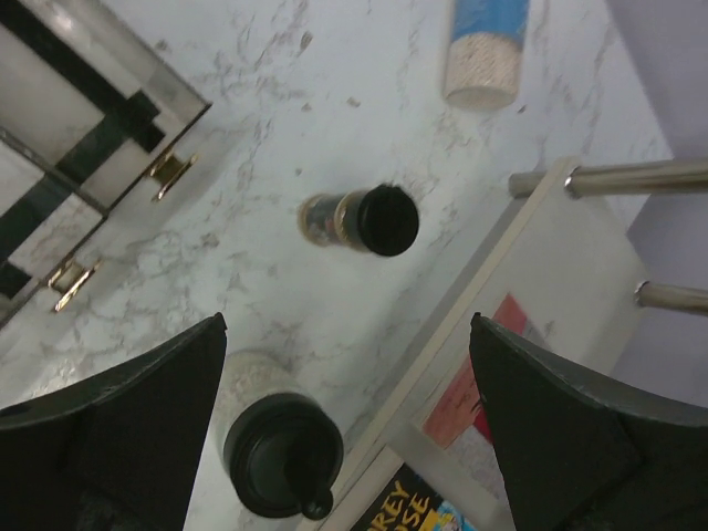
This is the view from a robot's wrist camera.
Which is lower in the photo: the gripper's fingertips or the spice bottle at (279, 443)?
the spice bottle at (279, 443)
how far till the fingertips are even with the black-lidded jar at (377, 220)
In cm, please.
roughly 9.6 cm
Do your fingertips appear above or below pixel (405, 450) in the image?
above
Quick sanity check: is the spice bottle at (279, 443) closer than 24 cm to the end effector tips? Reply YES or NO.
YES
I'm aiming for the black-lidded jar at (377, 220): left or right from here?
right
